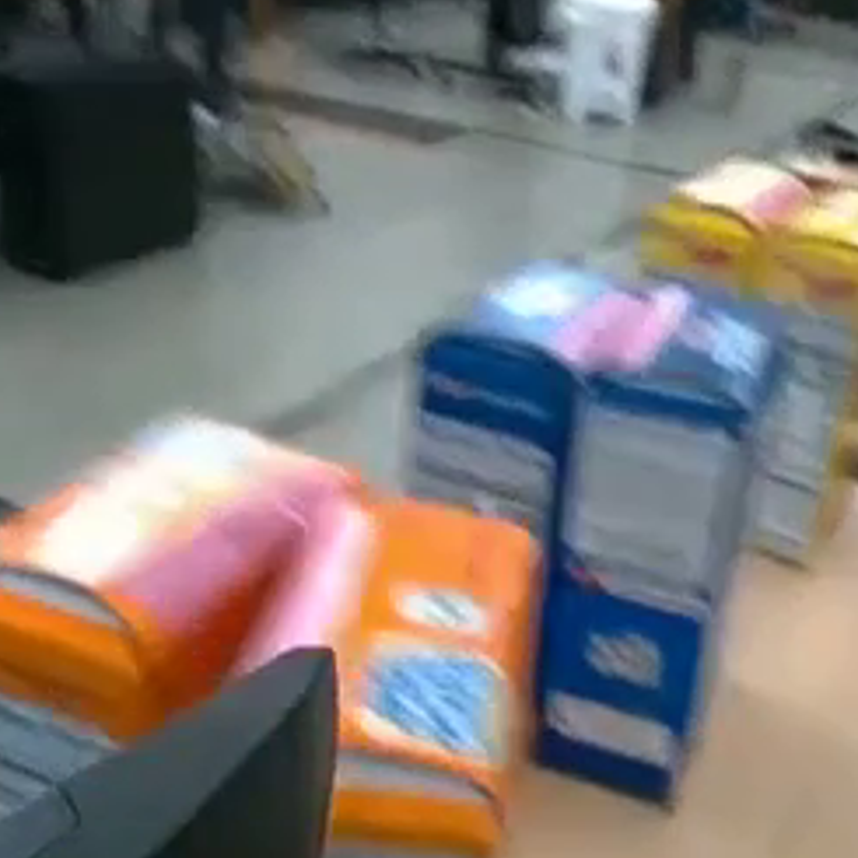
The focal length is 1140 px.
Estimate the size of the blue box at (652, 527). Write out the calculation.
Actual size ≈ 13.6 cm
Opposite edges: (601, 782), (699, 295)
Apparent size = √((699 - 601)² + (782 - 295)²) = 497 px
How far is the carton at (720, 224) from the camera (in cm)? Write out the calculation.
Actual size ≈ 3.9 cm
Opposite edges: (675, 197), (765, 251)
Apparent size = √((765 - 675)² + (251 - 197)²) = 105 px
Distance from the camera = focal length × actual size / apparent size = 1140 × 3.9 / 105 = 42.3 cm
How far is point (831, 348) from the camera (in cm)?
39.4
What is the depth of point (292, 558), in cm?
19.6
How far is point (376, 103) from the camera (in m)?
5.57
